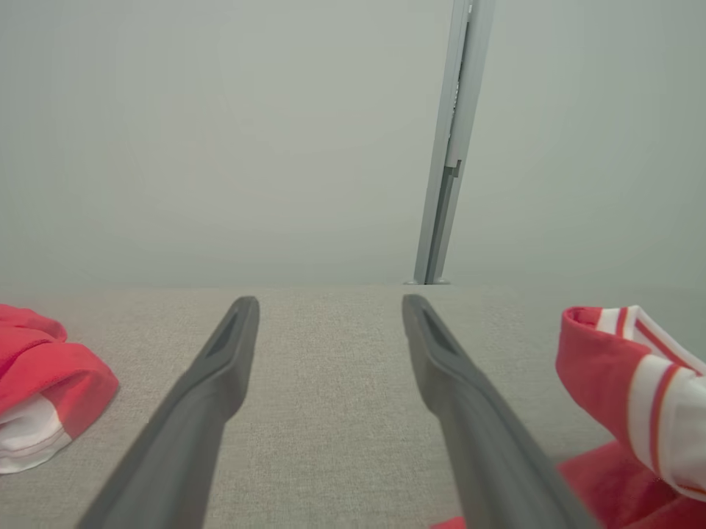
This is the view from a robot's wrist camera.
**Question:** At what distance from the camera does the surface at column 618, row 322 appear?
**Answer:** Roughly 179 millimetres from the viewpoint.

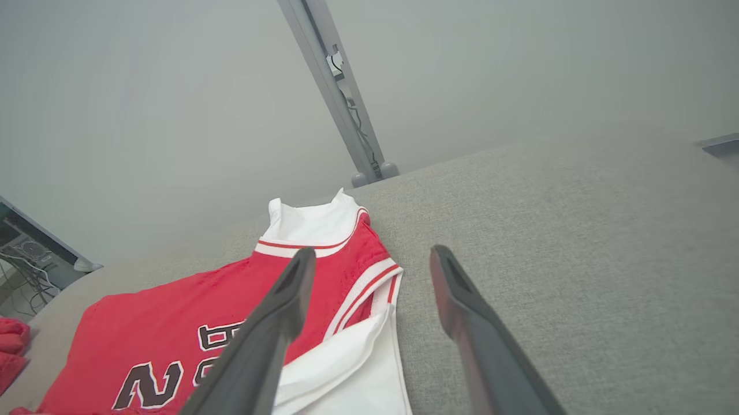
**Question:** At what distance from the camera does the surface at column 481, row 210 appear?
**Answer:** Roughly 281 millimetres from the viewpoint.

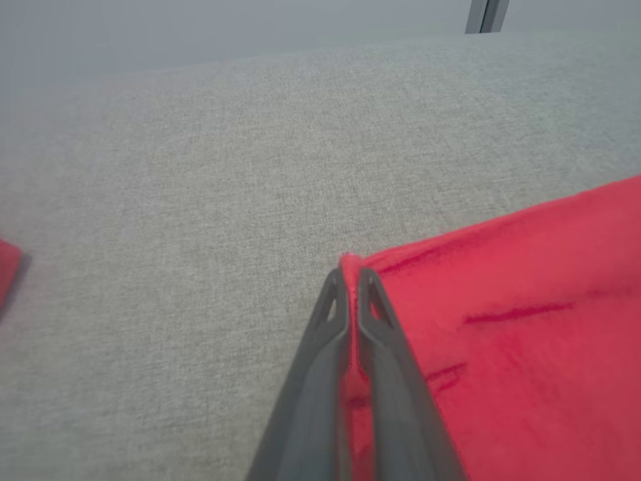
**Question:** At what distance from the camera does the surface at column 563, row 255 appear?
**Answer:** Roughly 111 millimetres from the viewpoint.

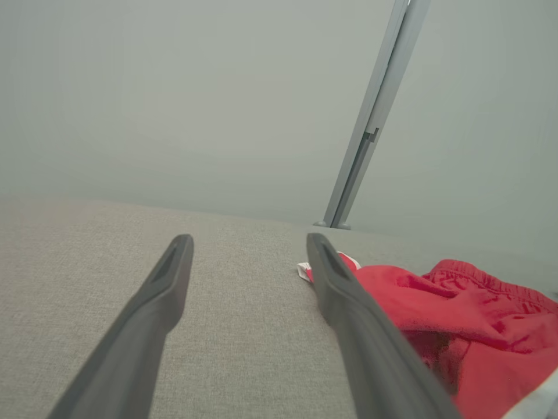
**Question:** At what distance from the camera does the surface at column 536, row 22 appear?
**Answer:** Roughly 649 millimetres from the viewpoint.

